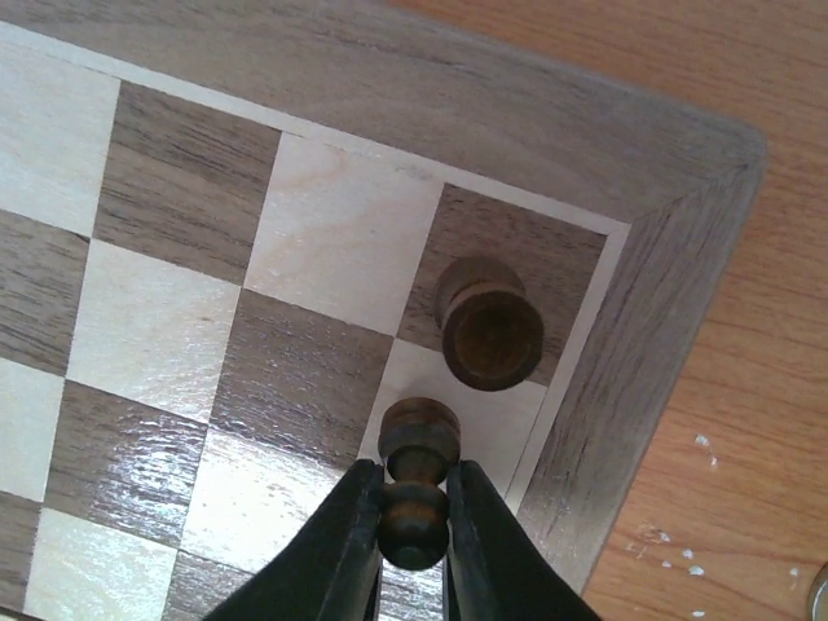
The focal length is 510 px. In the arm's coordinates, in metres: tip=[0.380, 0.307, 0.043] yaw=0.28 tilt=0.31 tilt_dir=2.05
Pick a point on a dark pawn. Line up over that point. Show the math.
Dark pawn: pixel (417, 487)
Where the gripper would land: (421, 480)
Gap right in the picture ≈ 0.001 m
Gap up in the picture ≈ 0.006 m
Picture right, in the arm's axes = (cos(yaw), sin(yaw)) = (cos(0.28), sin(0.28)) = (0.961, 0.276)
Picture up, in the arm's axes = (-sin(yaw), cos(yaw)) = (-0.276, 0.961)
Move = gap right · picture right + gap up · picture up = 0.001 · (0.961, 0.276) + 0.006 · (-0.276, 0.961) = (-0.001, 0.006) m
Target = tip + move = (0.380, 0.307) + (-0.001, 0.006) = (0.379, 0.313) m
Distance to move = √((-0.001)² + 0.006²) = 0.006 m
Already lined up (within 0.02 m)? 0.006 < 0.02, so yes
